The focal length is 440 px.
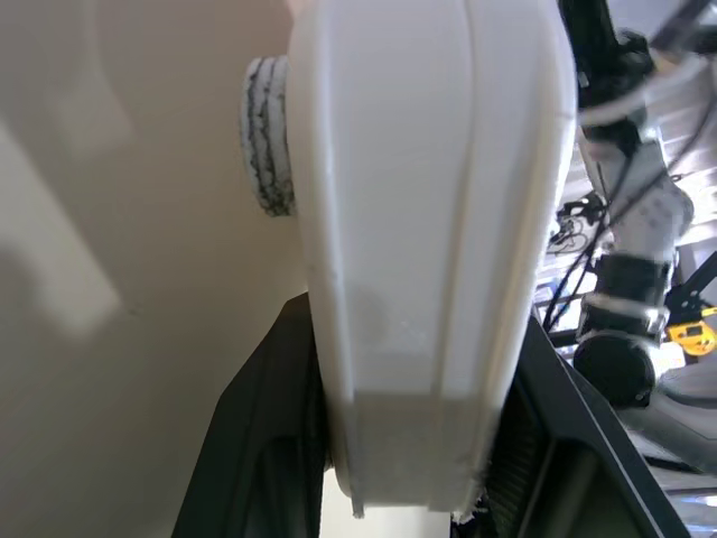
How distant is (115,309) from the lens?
77mm

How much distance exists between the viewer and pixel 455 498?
7.5 cm

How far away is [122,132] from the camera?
0.271ft

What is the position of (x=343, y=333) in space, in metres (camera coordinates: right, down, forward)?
(-0.002, 0.008, 0.059)

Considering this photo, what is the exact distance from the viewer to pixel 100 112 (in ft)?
0.26

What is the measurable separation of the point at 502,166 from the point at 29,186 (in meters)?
0.07

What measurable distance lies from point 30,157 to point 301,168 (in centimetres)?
4.6

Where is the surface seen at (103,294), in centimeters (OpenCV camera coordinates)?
(-4.4, 0.4, 7.6)

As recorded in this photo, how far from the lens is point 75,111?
7.5cm

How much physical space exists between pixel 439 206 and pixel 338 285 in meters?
0.02

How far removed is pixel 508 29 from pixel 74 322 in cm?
7.7

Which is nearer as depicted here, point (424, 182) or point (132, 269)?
point (424, 182)

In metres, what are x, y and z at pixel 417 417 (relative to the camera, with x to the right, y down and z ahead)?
(0.009, 0.021, 0.064)

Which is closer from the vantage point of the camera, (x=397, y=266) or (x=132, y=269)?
(x=397, y=266)

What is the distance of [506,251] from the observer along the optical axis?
5.7cm

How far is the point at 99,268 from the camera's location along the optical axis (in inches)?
2.99

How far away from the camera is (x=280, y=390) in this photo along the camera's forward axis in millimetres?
63

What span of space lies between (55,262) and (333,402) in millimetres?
50

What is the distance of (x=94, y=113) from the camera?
3.08 inches

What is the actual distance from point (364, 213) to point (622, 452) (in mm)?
47
